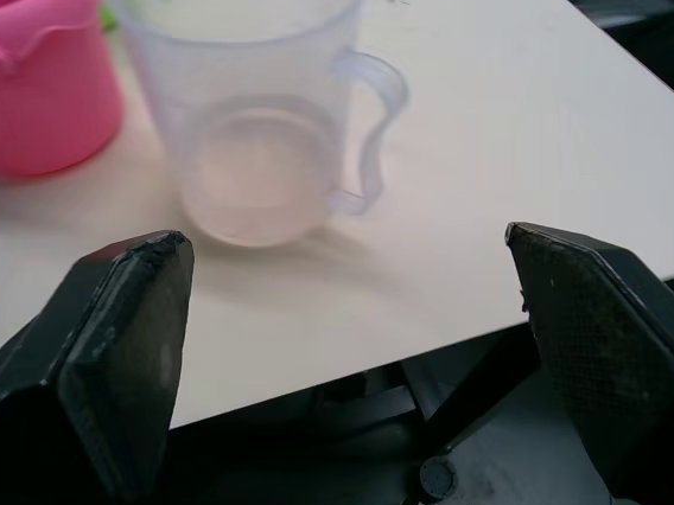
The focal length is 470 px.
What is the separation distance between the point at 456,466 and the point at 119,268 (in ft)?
3.383

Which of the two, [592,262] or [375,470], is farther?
[375,470]

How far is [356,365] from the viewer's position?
201 mm

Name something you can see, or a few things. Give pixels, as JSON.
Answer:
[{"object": "clear cup", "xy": [259, 104]}]

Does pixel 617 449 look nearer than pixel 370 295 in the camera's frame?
Yes

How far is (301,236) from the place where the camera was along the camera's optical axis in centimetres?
23.7

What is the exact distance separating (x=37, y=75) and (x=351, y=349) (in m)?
0.180

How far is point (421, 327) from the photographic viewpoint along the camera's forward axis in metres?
0.212

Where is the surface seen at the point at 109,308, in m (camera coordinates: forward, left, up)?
(0.060, 0.030, -0.007)

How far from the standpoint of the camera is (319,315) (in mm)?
214

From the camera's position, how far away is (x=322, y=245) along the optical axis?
0.768 ft

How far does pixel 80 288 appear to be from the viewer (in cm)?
6.3

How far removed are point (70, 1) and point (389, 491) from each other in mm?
913

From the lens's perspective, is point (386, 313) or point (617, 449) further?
point (386, 313)

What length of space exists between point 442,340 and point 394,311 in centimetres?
2.5

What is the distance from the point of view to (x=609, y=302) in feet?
0.217

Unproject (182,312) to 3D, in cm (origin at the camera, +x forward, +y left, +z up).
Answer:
(8.8, 2.9, -1.1)

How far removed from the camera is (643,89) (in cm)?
32.9
